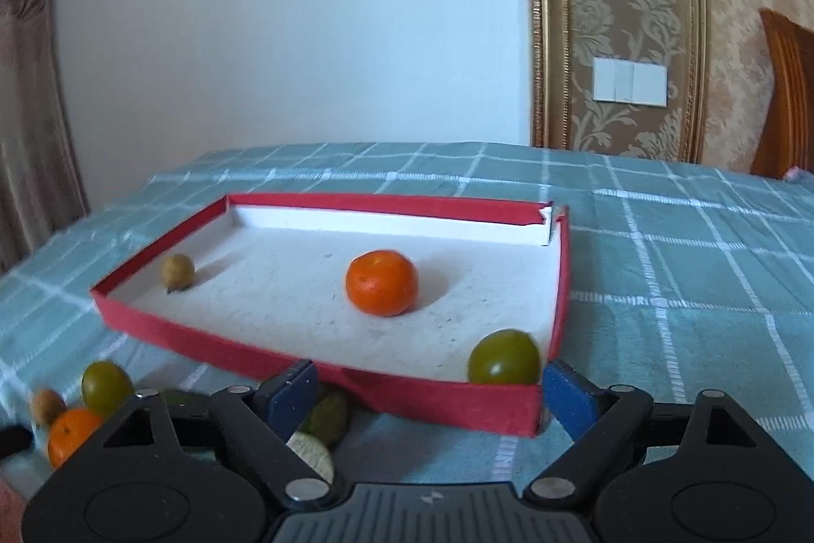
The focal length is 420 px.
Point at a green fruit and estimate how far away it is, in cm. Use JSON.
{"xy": [508, 356], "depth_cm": 18.1}
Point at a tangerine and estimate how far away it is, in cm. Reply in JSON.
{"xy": [380, 280], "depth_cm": 24.7}
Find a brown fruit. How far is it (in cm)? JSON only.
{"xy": [178, 270], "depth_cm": 28.4}
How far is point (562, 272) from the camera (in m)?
0.24
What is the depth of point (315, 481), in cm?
5.8
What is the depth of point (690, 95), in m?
0.74
